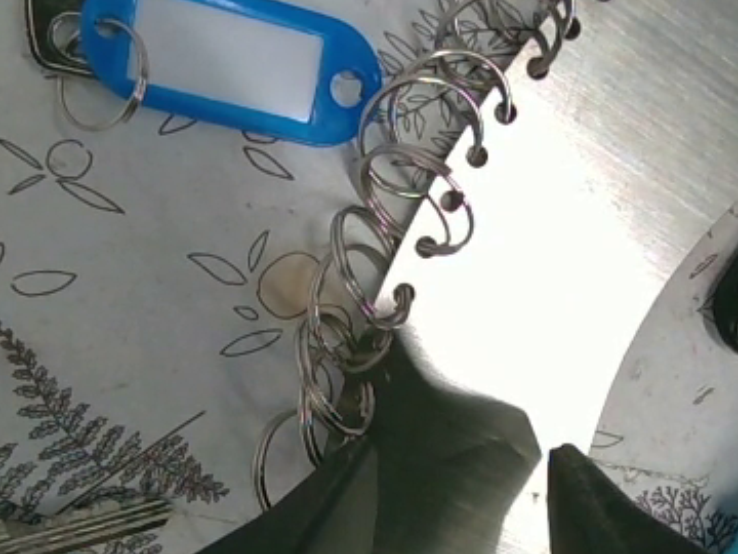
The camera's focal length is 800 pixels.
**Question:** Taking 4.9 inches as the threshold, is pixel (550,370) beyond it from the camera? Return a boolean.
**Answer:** True

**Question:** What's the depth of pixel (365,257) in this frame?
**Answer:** About 5.9 inches.

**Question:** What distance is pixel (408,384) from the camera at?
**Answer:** That's 6.0 inches.

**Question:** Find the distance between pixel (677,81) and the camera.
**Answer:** It's about 6.2 inches away.

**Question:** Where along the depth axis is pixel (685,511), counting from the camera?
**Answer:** Looks like 6.6 inches.

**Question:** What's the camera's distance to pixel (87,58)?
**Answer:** It's roughly 5.4 inches from the lens.

